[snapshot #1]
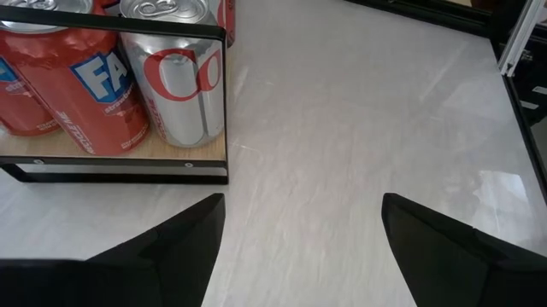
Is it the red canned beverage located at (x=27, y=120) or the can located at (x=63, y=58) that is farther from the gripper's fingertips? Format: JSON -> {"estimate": "red canned beverage"}
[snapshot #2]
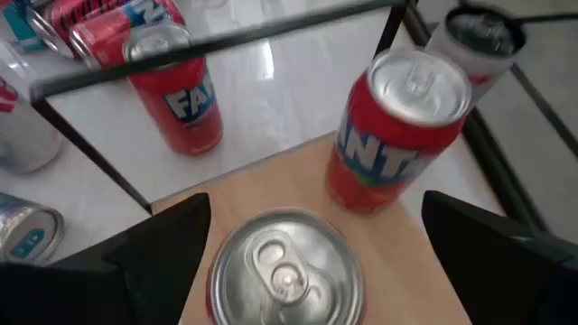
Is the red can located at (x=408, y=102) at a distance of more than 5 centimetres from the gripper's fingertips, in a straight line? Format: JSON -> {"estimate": true}
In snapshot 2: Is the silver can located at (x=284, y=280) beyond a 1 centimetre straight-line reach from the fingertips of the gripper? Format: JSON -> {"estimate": true}
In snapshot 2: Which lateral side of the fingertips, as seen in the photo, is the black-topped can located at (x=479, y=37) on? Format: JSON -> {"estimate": "right"}
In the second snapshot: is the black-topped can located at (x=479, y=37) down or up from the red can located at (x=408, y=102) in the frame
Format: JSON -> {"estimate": "up"}
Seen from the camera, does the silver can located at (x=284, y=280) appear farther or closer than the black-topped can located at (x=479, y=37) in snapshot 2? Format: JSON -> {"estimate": "closer"}
